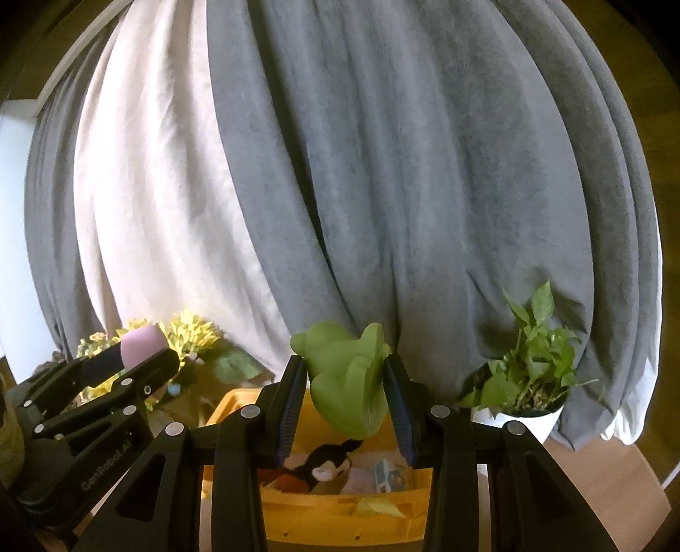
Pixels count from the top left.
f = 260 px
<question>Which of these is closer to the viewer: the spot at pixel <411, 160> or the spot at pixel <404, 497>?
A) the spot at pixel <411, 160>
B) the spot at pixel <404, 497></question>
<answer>B</answer>
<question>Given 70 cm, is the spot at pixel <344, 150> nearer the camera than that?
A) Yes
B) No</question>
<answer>A</answer>
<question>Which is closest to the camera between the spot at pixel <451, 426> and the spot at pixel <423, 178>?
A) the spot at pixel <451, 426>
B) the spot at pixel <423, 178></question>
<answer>A</answer>
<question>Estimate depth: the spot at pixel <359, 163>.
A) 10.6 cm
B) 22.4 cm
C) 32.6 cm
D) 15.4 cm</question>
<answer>C</answer>
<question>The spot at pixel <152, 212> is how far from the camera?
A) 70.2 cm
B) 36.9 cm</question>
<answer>B</answer>
